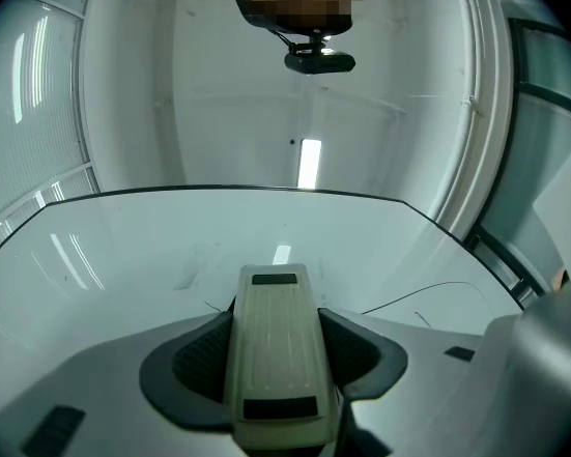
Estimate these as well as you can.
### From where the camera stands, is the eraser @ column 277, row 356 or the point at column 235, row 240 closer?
The eraser @ column 277, row 356 is closest.

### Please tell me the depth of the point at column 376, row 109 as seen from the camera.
Its depth is about 155.3 cm.

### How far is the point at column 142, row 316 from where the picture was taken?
About 7.9 cm from the camera.

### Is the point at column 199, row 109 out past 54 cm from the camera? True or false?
True.

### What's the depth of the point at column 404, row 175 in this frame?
Looks like 186.4 cm.

